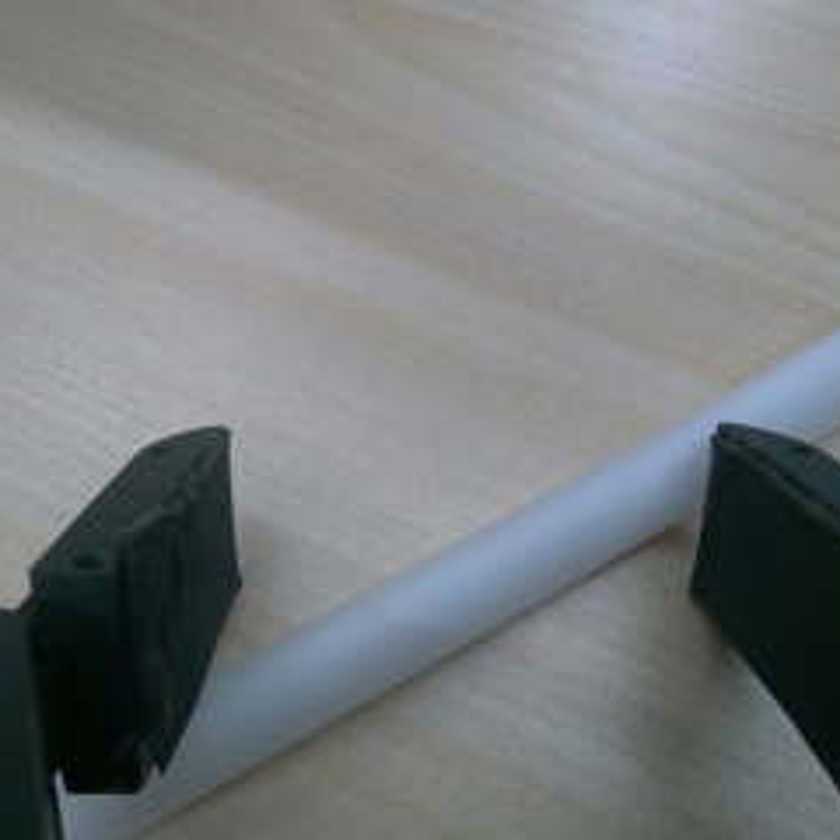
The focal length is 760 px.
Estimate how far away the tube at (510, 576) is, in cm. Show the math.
Actual size ≈ 1.2 cm
Edge pixels: (483, 529), (528, 608)
Size in pixels = √((528 - 483)² + (608 - 529)²) = 91 px
Depth = focal length × actual size / size in pixels = 760 × 1.2 / 91 = 10.0 cm
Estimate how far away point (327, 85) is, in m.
0.147
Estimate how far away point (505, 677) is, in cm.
10.1
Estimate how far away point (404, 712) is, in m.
0.099
